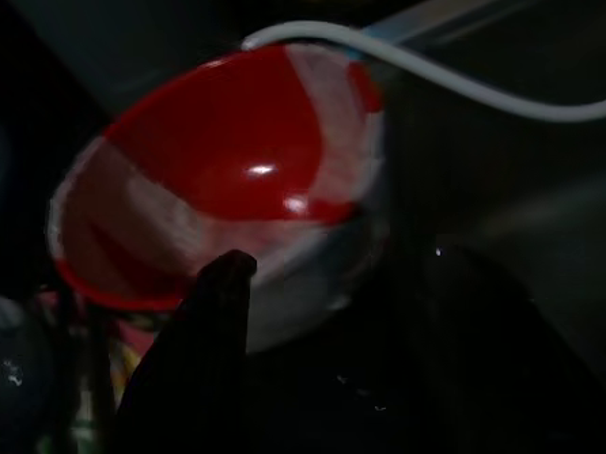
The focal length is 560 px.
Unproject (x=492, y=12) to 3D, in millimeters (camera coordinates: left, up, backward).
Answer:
(-118, 133, -339)

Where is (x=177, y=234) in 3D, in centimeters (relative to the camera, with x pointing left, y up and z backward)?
(6.0, -0.3, -26.6)

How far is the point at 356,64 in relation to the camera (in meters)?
0.21

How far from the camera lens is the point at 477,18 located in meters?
0.34

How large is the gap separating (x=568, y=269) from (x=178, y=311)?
0.39 m

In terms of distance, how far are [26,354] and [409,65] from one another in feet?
0.83

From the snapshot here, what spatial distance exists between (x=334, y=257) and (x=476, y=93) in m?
0.20

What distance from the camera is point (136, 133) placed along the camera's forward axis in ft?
0.81

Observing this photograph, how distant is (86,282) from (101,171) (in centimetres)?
6.1

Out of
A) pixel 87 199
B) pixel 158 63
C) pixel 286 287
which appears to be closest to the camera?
pixel 286 287

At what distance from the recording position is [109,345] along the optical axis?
0.767 ft

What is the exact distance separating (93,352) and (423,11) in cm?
27.4

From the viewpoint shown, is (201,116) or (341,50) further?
(341,50)

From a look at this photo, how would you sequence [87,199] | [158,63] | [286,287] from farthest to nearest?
[158,63]
[87,199]
[286,287]

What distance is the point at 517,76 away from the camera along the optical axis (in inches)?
14.33

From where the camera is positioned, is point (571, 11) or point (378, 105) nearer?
point (378, 105)

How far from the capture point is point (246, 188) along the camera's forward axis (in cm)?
26.8

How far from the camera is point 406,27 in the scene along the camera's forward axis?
0.34 metres

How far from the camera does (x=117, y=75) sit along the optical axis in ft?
1.01

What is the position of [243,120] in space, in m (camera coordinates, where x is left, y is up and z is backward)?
(0.027, 0.050, -0.257)

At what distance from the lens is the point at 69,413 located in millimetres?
221

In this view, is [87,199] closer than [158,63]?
Yes
